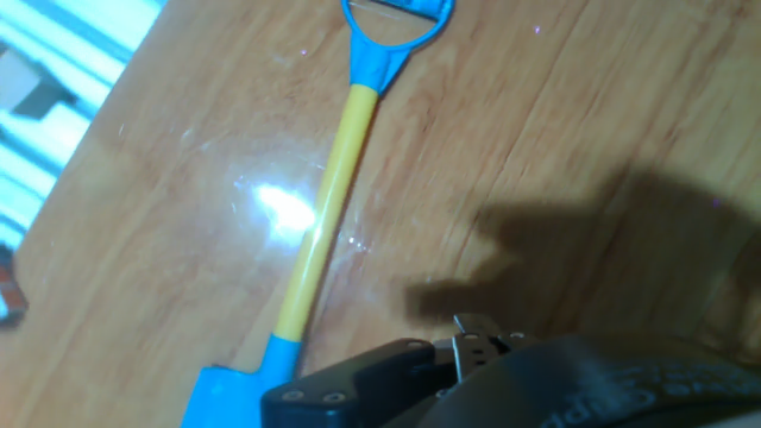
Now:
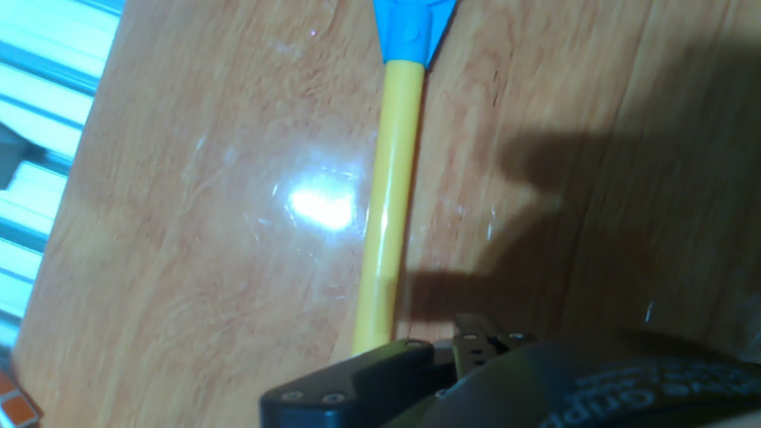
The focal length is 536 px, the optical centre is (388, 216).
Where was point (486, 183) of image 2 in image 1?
[409, 187]
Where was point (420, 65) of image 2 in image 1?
[375, 92]
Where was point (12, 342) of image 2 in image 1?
[15, 245]
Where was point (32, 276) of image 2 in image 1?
[43, 193]
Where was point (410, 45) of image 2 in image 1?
[371, 76]
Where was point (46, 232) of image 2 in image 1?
[64, 160]
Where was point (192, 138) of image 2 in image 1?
[195, 112]
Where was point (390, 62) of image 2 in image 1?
[354, 85]
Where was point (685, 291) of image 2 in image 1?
[536, 291]
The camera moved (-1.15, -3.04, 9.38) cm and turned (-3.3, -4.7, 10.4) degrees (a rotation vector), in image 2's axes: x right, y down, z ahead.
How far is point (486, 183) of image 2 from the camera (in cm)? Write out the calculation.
In image 1: (409, 187)
Lens distortion: small
Without the rotation = (409, 187) rotated by (3.3, 4.7, -10.4) degrees = (445, 148)
Disparity in x = 445 − 486 = -41 px
Pixels from centre = 445 − 388 = 57 px
Depth = (focal length × move right − pixels from centre × move ahead) / disparity = (536 × (-1.15) − 57 × 9.38) / (-41) = (-616.4 − 534.66) / (-41) = -1151.06 / (-41) = 28.1 cm
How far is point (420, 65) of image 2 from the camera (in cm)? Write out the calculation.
In image 1: (375, 92)
Lens distortion: small
Without the rotation = (375, 92) rotated by (3.3, 4.7, -10.4) degrees = (394, 60)
Disparity in x = 394 − 420 = -26 px
Pixels from centre = 394 − 388 = 6 px
Depth = (focal length × move right − pixels from centre × move ahead) / disparity = (536 × (-1.15) − 6 × 9.38) / (-26) = (-616.4 − 56.28) / (-26) = -672.68 / (-26) = 25.9 cm
